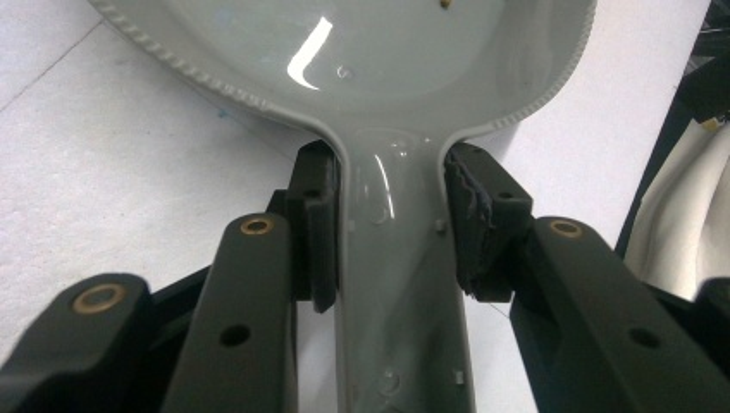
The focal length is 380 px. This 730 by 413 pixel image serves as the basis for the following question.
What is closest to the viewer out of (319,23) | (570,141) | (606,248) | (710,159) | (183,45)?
(606,248)

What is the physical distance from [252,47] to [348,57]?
0.103 feet

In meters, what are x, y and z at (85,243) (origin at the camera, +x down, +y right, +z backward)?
(0.010, -0.076, -0.100)

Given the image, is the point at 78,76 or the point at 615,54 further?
the point at 615,54

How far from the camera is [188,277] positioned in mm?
75

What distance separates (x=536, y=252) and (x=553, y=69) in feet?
0.236

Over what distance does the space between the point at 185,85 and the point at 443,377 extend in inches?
4.32

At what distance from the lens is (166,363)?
0.205ft

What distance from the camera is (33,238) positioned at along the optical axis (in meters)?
0.097

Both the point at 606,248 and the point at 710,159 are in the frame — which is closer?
the point at 606,248

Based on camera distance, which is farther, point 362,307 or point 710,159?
point 710,159

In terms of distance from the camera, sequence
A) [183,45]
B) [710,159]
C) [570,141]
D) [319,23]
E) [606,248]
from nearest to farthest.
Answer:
[606,248]
[183,45]
[319,23]
[570,141]
[710,159]

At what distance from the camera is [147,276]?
104 mm

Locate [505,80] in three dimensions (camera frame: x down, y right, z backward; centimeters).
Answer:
(-4.4, 4.9, -12.9)

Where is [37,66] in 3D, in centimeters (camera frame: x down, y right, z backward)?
(-3.9, -9.1, -10.3)

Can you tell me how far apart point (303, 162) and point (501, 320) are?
97 mm

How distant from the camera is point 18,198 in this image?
0.097 metres

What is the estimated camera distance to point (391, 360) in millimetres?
83

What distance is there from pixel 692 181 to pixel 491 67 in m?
0.229

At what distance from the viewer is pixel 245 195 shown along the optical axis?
11.6 cm

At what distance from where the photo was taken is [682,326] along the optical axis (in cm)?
7.0

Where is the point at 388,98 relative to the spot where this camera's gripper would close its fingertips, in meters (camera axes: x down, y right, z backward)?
(-0.032, 0.003, -0.020)

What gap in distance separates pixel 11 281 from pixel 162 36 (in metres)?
0.073

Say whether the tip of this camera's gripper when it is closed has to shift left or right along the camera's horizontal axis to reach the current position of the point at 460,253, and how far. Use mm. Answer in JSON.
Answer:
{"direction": "right", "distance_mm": 18}

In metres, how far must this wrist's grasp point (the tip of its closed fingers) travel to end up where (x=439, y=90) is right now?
0.051

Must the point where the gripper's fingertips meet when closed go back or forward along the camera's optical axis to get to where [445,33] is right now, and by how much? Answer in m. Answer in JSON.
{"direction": "forward", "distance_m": 0.034}

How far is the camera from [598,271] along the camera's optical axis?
2.62 inches
